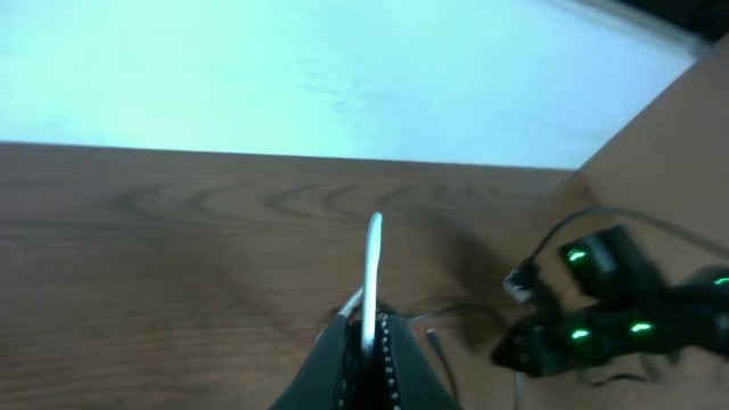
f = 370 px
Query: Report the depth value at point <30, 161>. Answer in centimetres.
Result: Approximately 46.4 cm
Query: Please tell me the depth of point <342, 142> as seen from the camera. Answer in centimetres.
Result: Approximately 66.6 cm
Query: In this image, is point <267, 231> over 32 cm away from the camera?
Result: Yes
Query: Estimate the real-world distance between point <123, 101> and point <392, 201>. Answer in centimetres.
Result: Approximately 43.6 cm
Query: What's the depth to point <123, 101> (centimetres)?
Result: Approximately 47.4 cm
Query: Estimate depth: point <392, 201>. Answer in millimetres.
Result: Approximately 682 mm
